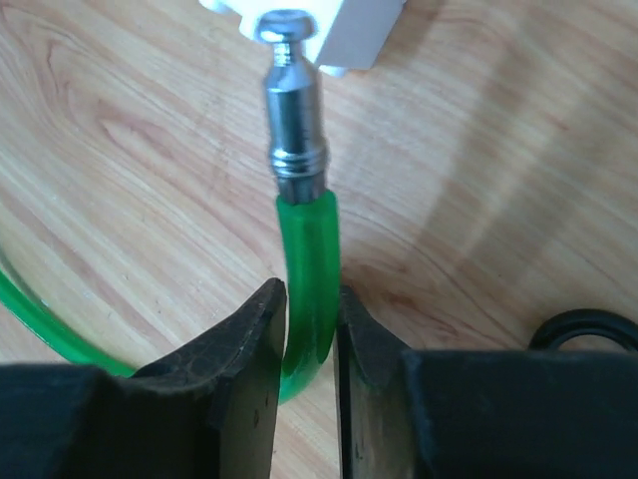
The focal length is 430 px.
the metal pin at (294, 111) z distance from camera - 9.2 centimeters
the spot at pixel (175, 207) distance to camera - 18.7 centimeters
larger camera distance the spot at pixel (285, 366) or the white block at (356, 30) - the spot at pixel (285, 366)
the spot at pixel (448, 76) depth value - 11.5 centimeters
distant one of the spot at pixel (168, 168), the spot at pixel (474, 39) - the spot at pixel (168, 168)
